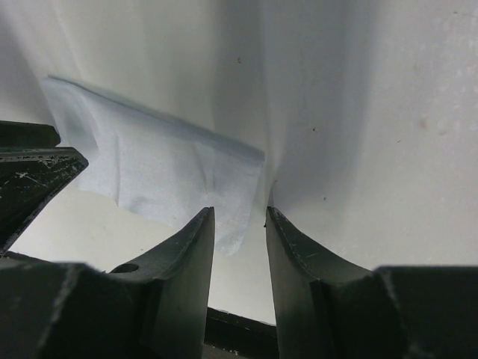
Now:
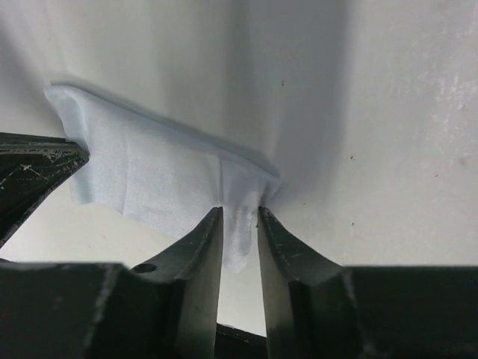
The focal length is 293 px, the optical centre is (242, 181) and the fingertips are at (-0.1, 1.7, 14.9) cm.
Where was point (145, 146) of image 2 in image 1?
[137, 138]
